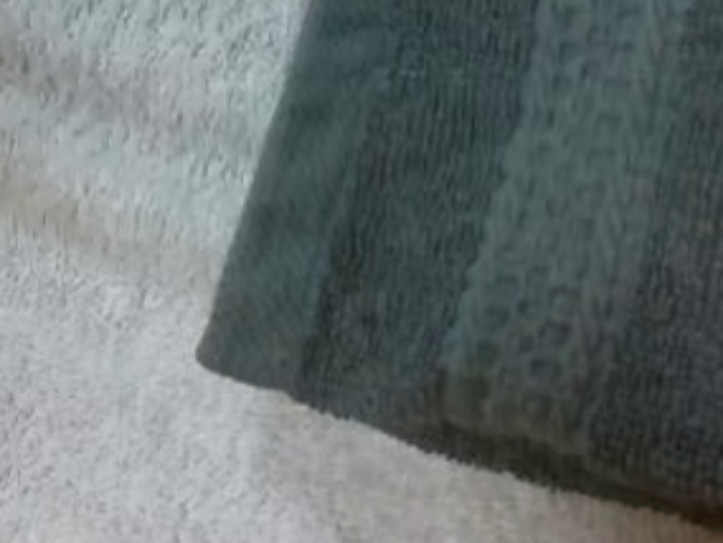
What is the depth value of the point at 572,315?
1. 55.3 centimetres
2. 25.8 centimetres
2
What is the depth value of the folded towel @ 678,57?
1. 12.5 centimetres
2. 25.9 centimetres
2
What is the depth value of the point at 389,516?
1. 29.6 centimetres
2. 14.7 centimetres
1
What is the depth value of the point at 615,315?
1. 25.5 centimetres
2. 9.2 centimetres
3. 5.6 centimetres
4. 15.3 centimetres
1
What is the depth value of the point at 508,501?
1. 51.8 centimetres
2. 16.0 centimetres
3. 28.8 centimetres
3
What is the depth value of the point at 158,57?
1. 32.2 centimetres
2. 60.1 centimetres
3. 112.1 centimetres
1
